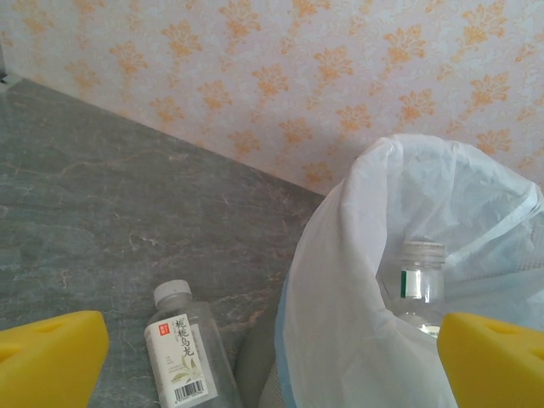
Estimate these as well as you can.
To point right at the white-labelled bottle at (183,353), I need to shift 3in left and 8in down.
